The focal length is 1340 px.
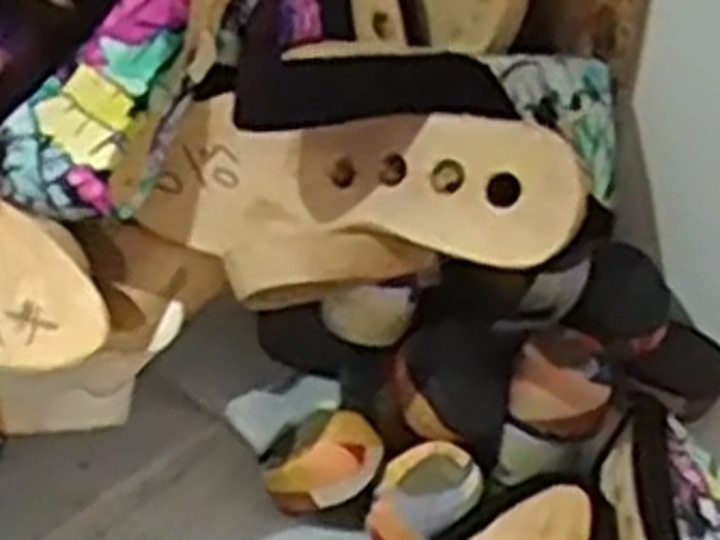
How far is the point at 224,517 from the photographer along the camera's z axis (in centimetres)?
70.4

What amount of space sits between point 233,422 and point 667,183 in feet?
1.063

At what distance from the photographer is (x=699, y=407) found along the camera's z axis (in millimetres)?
752

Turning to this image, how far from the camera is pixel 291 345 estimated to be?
0.768 meters

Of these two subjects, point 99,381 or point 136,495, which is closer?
point 99,381

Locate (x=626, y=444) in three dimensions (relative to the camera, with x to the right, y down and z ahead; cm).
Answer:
(13.4, 8.8, 69.3)

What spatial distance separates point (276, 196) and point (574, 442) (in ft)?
0.642

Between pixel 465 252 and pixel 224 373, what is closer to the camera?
pixel 465 252

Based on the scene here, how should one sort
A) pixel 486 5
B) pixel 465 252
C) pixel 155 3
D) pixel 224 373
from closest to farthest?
pixel 465 252
pixel 155 3
pixel 486 5
pixel 224 373

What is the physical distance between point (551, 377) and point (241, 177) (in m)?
0.185

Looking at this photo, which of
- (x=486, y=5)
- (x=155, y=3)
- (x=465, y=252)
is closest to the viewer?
(x=465, y=252)

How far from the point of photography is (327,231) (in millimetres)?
606

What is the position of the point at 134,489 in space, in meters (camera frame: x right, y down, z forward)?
(-0.118, 0.115, 0.693)

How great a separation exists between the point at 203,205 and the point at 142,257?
0.041 meters

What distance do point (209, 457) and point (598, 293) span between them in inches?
8.85

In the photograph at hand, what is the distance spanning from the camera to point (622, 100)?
0.727 metres

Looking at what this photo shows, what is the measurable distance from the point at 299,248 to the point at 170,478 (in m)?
0.173

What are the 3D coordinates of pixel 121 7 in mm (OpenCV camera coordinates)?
(-115, -126, 641)

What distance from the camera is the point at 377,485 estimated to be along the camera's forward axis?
0.680 metres

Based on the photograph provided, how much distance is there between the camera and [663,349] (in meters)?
0.754

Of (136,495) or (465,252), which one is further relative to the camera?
(136,495)

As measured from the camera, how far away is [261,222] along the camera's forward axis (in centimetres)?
66.3

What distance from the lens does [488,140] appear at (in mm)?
568
